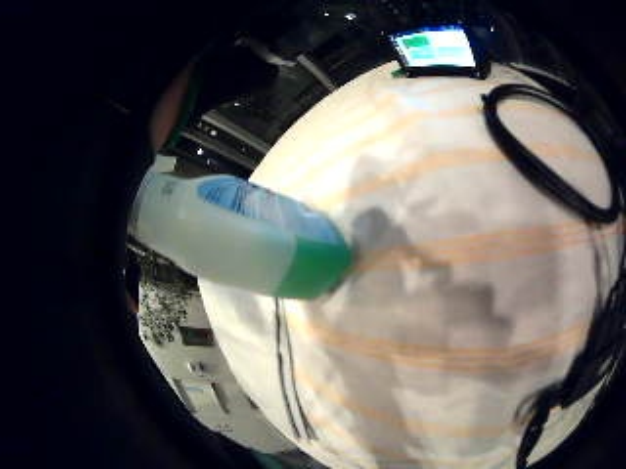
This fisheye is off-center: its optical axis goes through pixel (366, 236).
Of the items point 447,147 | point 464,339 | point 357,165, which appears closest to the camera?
point 464,339

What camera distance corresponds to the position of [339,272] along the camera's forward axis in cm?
12.2

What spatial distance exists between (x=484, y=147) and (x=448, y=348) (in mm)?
144

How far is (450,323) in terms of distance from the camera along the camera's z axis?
0.08 metres

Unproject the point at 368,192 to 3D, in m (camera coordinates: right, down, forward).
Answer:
(0.001, -0.039, 0.139)

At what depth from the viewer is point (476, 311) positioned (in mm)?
75

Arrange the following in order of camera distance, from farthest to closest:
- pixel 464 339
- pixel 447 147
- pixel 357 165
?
pixel 357 165 → pixel 447 147 → pixel 464 339

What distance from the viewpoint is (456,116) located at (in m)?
0.10

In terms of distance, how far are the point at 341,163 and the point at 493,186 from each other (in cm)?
15.7

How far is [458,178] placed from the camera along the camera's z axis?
0.325 feet

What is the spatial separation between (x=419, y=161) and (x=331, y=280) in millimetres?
120

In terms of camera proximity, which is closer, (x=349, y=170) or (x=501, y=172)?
(x=501, y=172)

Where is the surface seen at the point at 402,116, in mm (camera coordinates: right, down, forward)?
(38, -133, 141)

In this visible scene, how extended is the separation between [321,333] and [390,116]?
0.789 ft

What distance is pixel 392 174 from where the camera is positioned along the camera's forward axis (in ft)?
0.43

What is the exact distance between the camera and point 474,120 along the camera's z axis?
0.305 feet

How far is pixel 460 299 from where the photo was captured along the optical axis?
3.23 inches

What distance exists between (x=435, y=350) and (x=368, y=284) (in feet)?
0.22

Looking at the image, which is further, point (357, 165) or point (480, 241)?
point (357, 165)

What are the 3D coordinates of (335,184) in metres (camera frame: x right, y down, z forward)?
(-0.035, -0.057, 0.168)

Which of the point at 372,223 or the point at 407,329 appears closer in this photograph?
the point at 407,329

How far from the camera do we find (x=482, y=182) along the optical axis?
0.09 metres

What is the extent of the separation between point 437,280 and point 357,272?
0.06m
